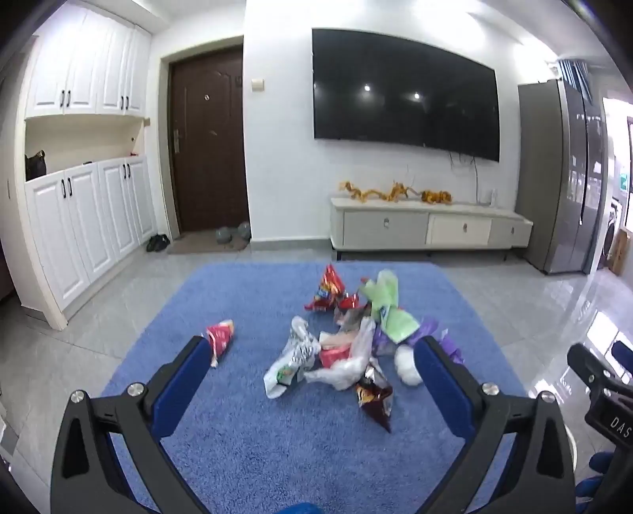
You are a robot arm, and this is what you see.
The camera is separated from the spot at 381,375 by 0.23 m.
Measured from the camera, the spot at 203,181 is 2.10 m away.
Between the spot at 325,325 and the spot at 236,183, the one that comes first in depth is the spot at 325,325.
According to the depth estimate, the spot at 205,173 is 2.06 m from the camera.
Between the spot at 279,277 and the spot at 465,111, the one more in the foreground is the spot at 279,277.
